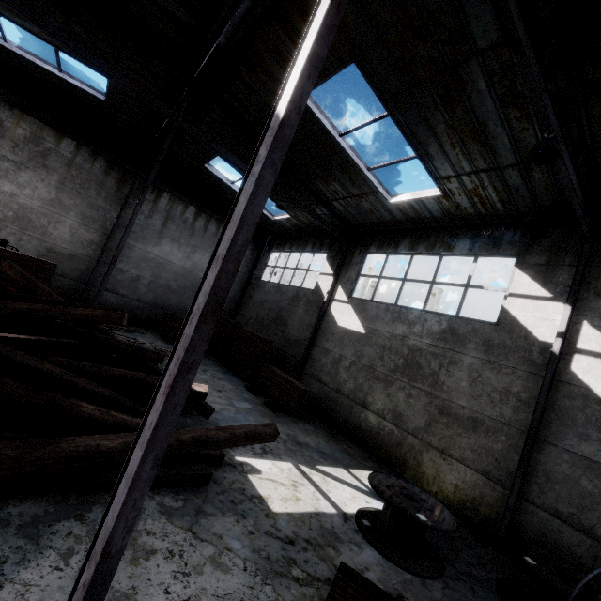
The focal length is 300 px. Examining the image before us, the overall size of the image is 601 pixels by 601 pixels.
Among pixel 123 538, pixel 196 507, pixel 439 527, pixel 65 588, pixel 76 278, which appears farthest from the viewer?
pixel 76 278

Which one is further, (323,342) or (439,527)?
(323,342)

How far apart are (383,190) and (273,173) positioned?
9041 mm

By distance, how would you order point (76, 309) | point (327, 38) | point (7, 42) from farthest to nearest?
point (7, 42) > point (76, 309) > point (327, 38)

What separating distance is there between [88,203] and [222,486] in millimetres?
15089

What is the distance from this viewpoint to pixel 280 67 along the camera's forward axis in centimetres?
730

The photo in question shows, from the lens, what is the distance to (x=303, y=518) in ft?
16.1

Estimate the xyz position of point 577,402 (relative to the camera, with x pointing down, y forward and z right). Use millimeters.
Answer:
(2148, 6336, 5831)

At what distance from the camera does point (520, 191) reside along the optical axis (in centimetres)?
750

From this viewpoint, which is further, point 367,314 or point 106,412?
point 367,314

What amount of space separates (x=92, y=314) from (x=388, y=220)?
996 centimetres

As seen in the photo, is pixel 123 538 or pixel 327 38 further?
pixel 327 38

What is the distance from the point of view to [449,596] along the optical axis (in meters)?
4.39

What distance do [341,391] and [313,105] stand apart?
914cm

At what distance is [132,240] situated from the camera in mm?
15672

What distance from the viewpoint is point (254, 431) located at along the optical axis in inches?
203

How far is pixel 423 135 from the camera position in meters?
7.27

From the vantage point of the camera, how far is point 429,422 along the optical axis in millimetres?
8398

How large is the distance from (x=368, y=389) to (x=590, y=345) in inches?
229

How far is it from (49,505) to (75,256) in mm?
14271

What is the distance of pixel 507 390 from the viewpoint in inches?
288

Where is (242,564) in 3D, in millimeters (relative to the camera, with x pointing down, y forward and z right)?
(3156, 3588, -690)

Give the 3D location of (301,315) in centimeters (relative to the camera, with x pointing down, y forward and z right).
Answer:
(74, 1436, 7)
